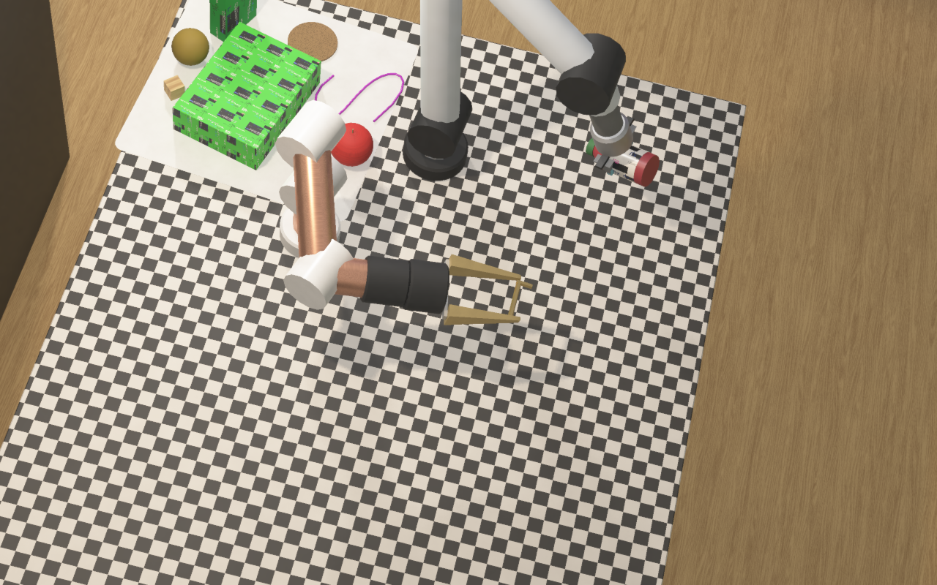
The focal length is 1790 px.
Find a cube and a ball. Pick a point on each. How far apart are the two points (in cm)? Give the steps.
Cube: pixel (173, 88), depth ≈ 314.8 cm
Ball: pixel (190, 47), depth ≈ 315.8 cm
Difference across the image ≈ 7.8 cm
Depth difference = 315.8 - 314.8 = 1.0 cm
Distance = sqrt(difference across the image^2 + depth difference^2) = sqrt(7.8^2 + 1.0^2) = 7.9 cm
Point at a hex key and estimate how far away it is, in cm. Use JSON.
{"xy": [516, 293], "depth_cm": 285.5}
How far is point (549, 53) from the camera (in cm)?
274.3
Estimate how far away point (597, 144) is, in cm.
292.3
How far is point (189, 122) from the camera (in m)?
3.093
